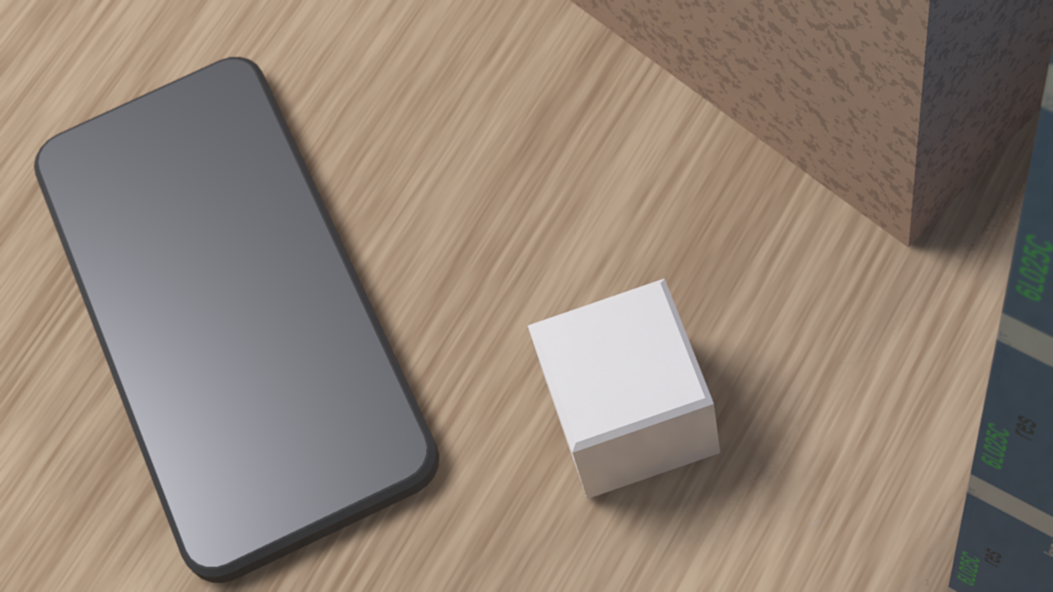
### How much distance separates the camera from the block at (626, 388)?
roughly 17.6in

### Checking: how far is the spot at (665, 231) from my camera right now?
roughly 19.7in

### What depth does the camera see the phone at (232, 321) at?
roughly 19.6in

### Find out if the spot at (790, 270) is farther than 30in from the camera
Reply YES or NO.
NO

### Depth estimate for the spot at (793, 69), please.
roughly 18.2in

